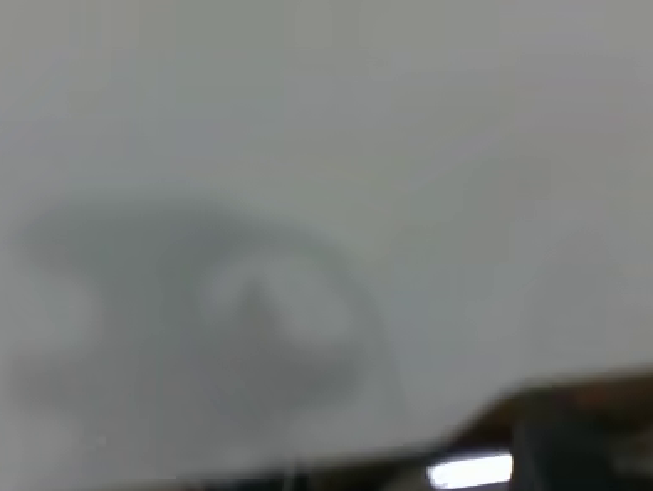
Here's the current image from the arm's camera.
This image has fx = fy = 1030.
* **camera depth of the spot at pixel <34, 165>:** 0.496 meters
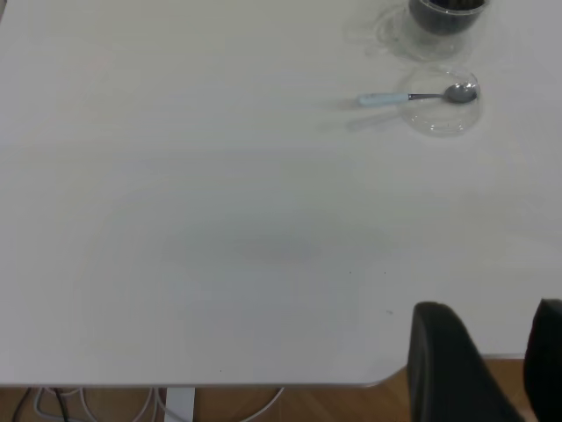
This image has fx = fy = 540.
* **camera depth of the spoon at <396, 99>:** 0.563 meters
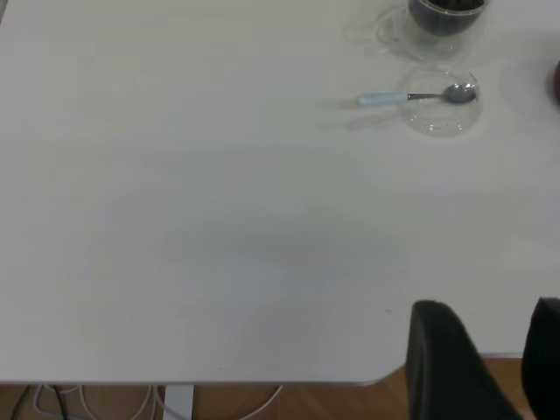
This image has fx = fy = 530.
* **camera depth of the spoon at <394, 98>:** 0.565 meters
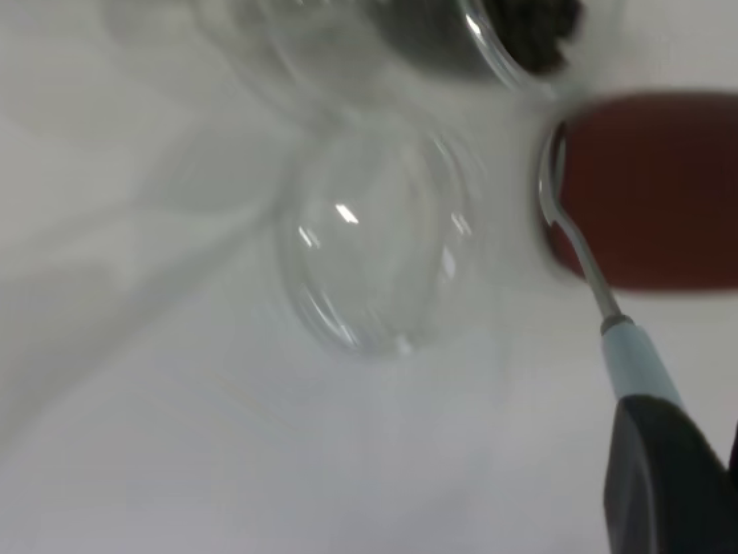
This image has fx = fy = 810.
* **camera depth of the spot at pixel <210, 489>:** 0.241 meters
